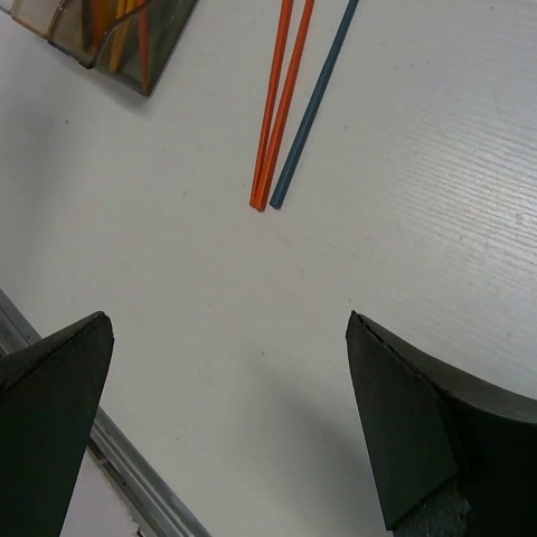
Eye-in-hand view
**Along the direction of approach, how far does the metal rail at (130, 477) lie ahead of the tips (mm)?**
That'd be 16 millimetres.

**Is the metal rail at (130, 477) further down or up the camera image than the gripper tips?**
The metal rail at (130, 477) is further down in the camera image.

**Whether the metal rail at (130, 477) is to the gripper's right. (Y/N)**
N

